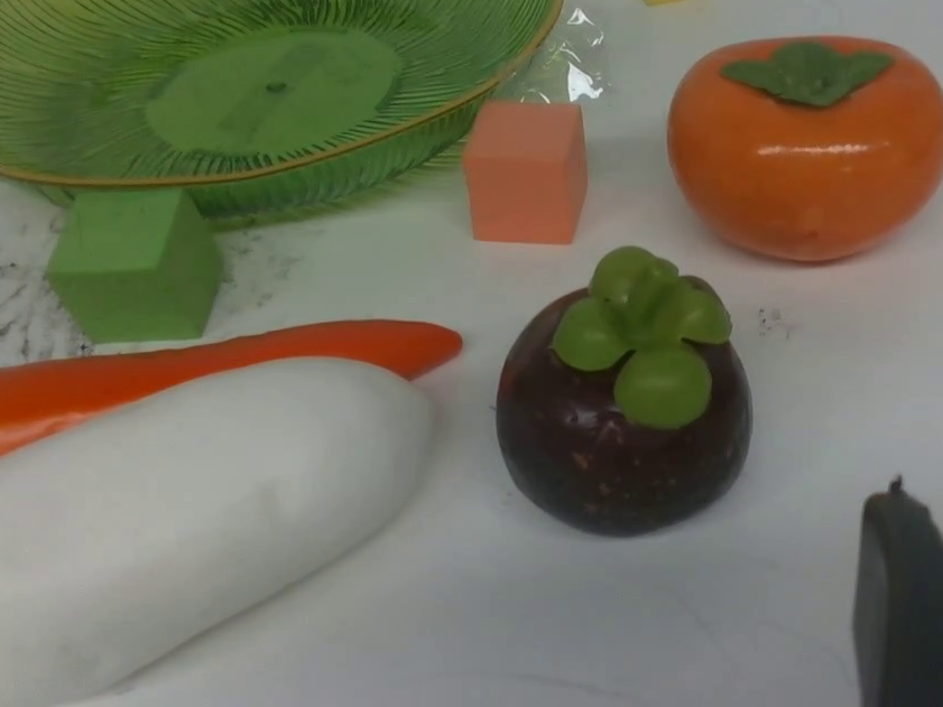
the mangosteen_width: 6.3 cm.
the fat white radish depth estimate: 21.1 cm.
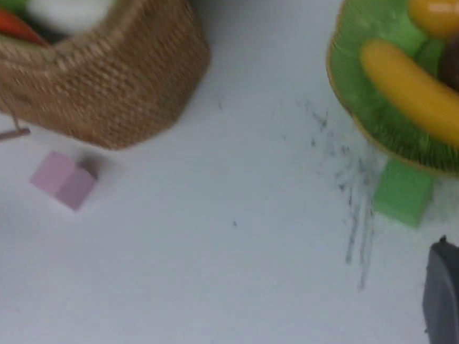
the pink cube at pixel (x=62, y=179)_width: 3.4 cm.
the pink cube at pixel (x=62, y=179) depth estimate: 42.5 cm.
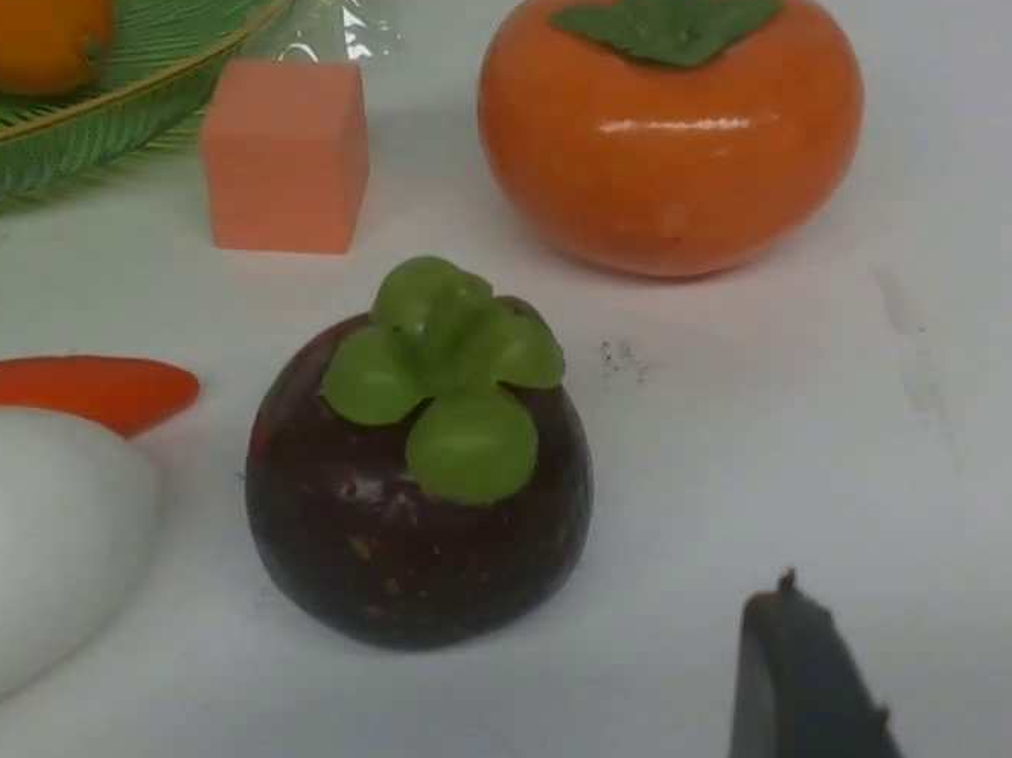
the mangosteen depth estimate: 22.3 cm.
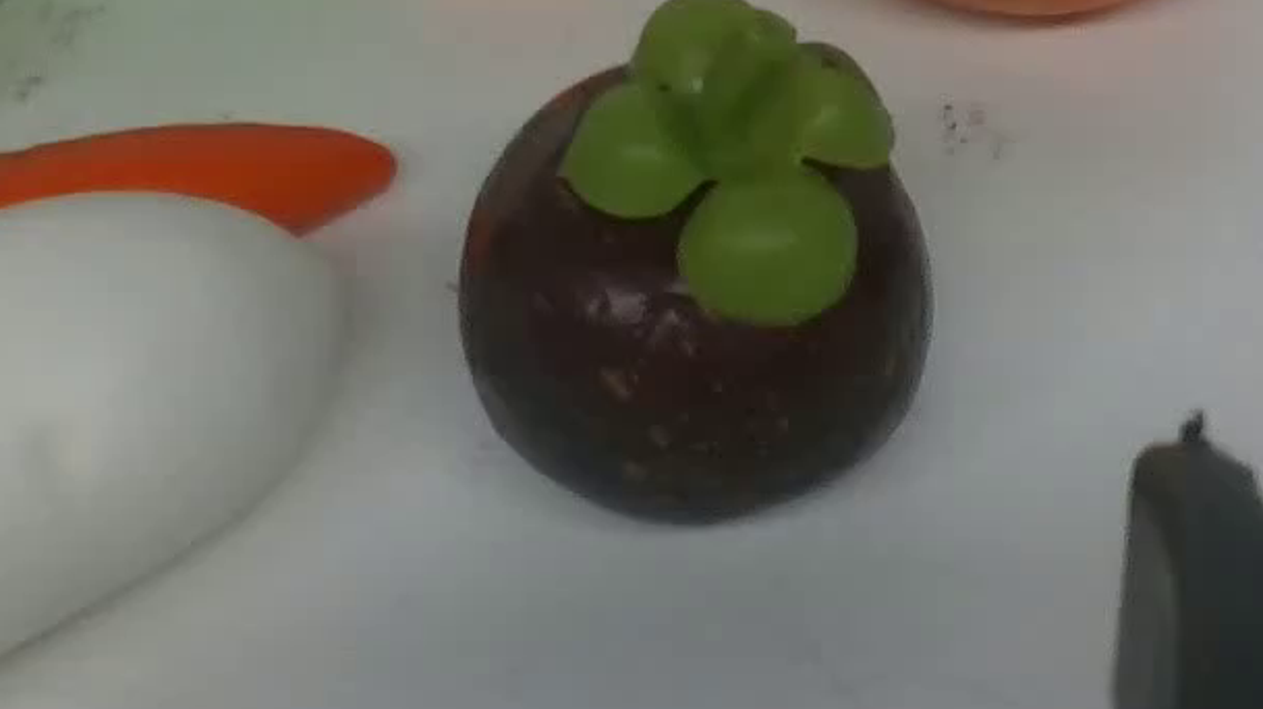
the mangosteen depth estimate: 22.4 cm.
